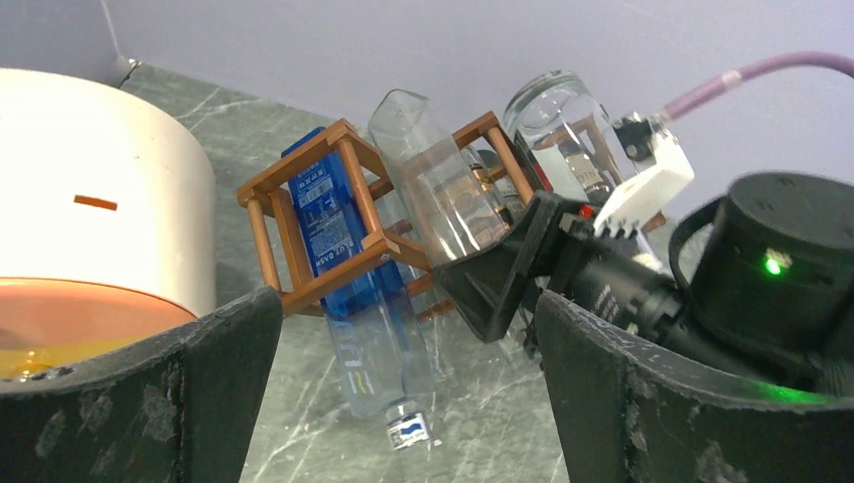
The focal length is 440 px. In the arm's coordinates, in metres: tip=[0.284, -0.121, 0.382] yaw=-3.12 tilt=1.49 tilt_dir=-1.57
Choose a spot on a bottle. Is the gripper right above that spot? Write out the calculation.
Bottle: at (381, 349)
Where the gripper would land: (311, 454)
Offset right in the image ≈ 0.031 m
Offset up in the image ≈ 0.054 m
Image right, in the arm's axes = (cos(yaw), sin(yaw)) = (cos(-3.12), sin(-3.12)) = (-1.000, -0.022)
Image up, in the arm's axes = (-sin(yaw), cos(yaw)) = (0.022, -1.000)
Move = offset right × image right + offset up × image up = 0.031 × (-1.000, -0.022) + 0.054 × (0.022, -1.000) = (-0.030, -0.055) m
Goal = tip + move = (0.284, -0.121) + (-0.030, -0.055) = (0.254, -0.176) m
Distance to move = √((-0.030)² + (-0.055)²) = 0.063 m
Lined up (within 0.02 m)? 0.063 ≥ 0.02, so no
